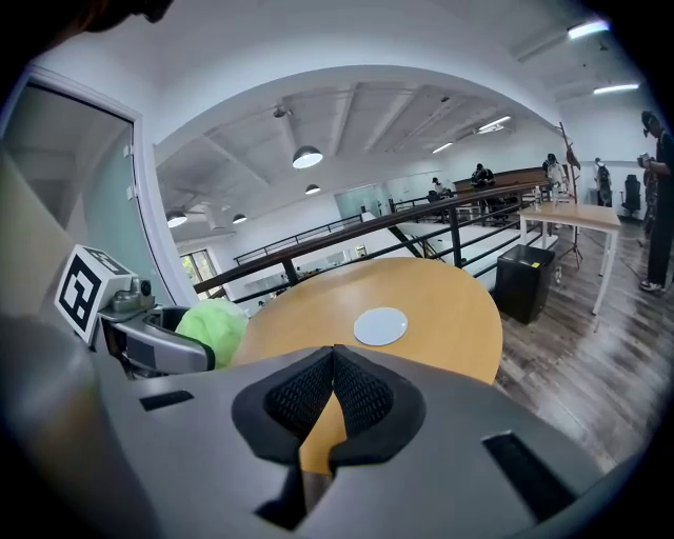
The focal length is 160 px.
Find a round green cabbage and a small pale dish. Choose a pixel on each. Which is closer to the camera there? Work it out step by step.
Round green cabbage: at (210, 328), depth ≈ 11.5 cm
Small pale dish: at (380, 326), depth ≈ 43.0 cm
Compare the depths: 11.5 < 43.0
Answer: round green cabbage
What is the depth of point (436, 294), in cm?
48.7
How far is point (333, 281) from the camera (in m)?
0.897
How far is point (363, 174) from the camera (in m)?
6.019
